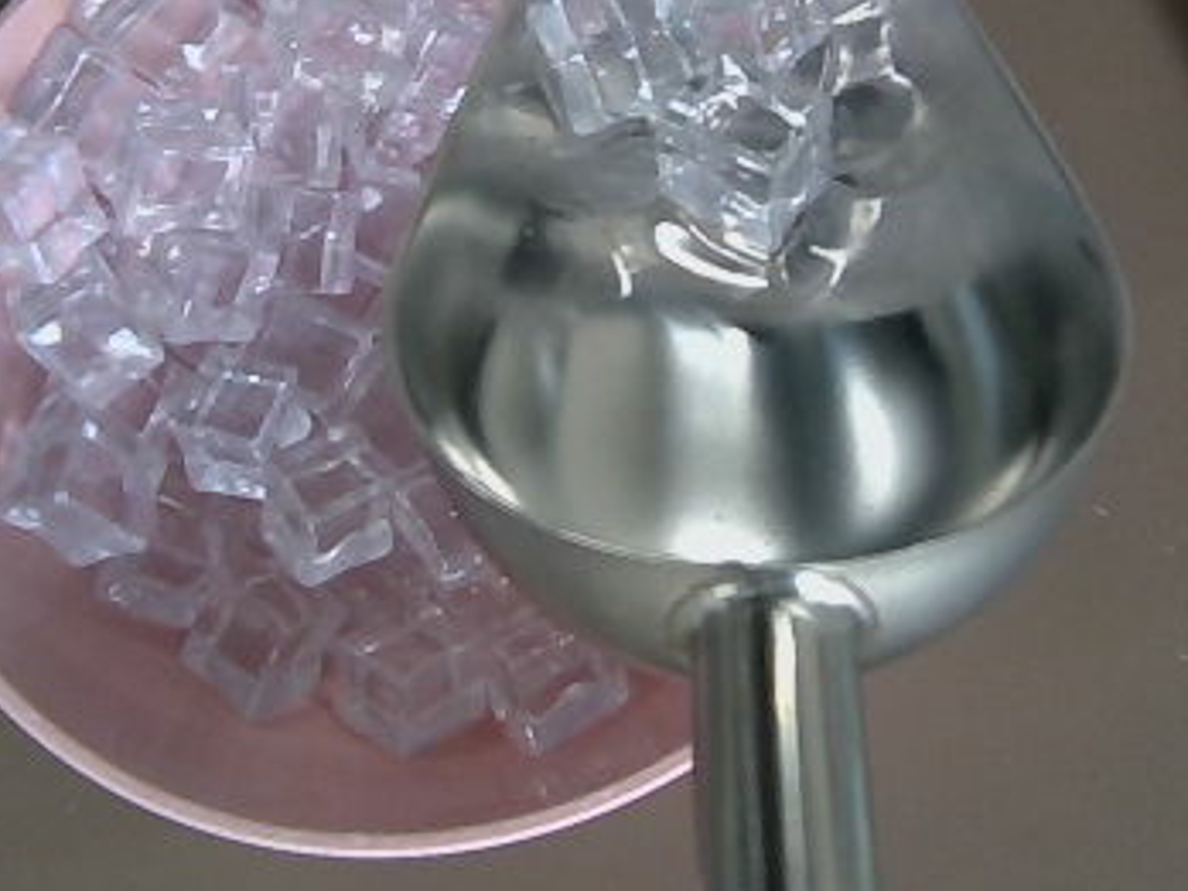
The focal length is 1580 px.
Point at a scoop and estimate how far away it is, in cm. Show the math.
Pixel: (759, 476)
Edge pixels: (552, 607), (1124, 338)
Apparent size = √((1124 − 552)² + (607 − 338)²) = 632 px
Real size ≈ 6.3 cm
Depth = focal length × real size ÷ apparent size = 1580 × 6.3 ÷ 632 = 15.8 cm
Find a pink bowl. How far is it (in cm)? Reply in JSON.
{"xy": [90, 681], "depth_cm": 28.1}
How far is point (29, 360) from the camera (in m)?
0.320
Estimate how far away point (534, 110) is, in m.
0.186
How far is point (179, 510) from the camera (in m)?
0.321
